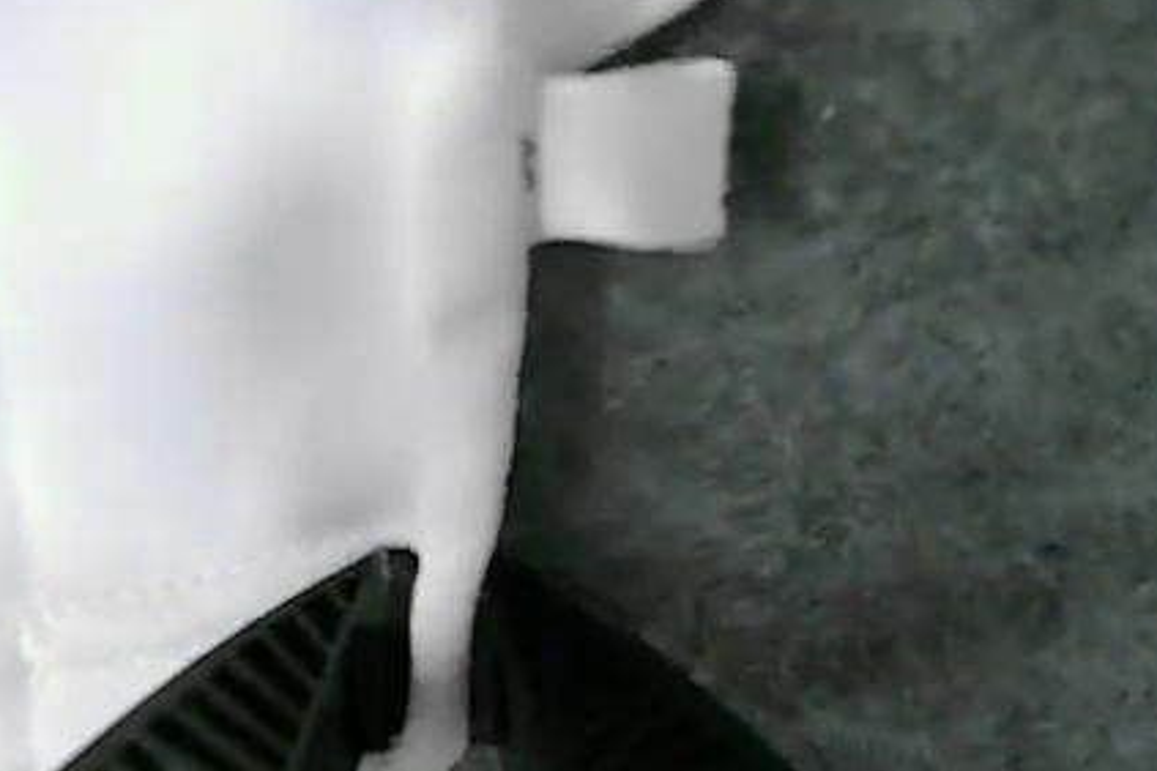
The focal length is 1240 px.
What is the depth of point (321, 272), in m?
0.118
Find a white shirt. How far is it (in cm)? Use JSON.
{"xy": [34, 151], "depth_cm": 11.3}
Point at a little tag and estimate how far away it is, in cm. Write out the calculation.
Location: (635, 151)
Edges: (537, 154), (728, 154)
Span in the image = 728 − 537 = 191 px
Physical span ≈ 1.7 cm
Depth = focal length × physical span / span in the image = 1240 × 1.7 / 191 = 11.0 cm
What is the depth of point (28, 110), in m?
0.112
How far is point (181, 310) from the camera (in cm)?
11.6
